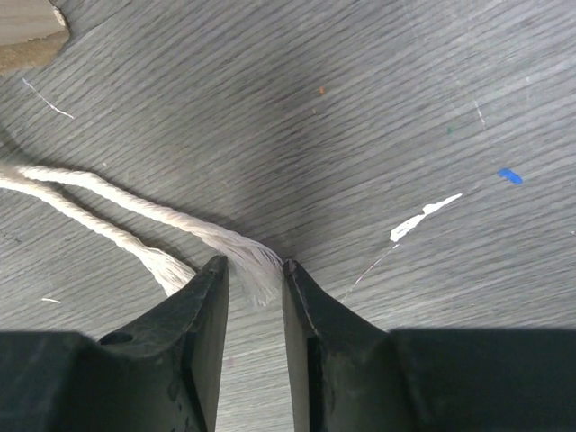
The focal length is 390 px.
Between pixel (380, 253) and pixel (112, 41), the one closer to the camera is pixel (112, 41).
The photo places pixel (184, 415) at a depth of 6.2 centimetres.
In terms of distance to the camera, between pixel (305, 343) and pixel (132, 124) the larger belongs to pixel (132, 124).
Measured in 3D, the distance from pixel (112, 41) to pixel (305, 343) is 10.8 centimetres.
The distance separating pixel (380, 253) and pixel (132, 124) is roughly 9.8 centimetres.
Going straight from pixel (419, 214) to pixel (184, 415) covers 9.9 centimetres.
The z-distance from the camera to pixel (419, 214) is 13.3 centimetres.
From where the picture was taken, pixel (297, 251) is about 14.6 centimetres away.
